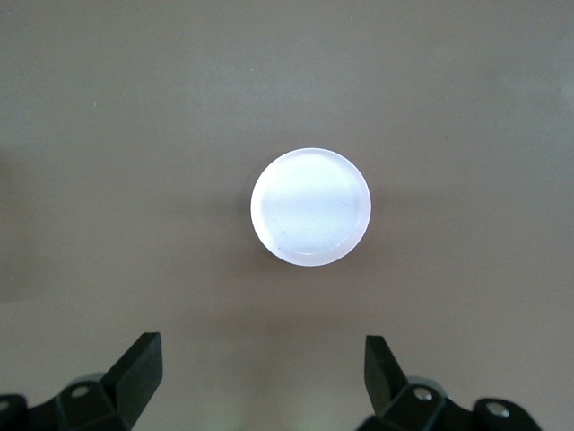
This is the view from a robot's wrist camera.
* **the pink plate width:** 18.6 cm
* **the pink plate depth value:** 54.5 cm
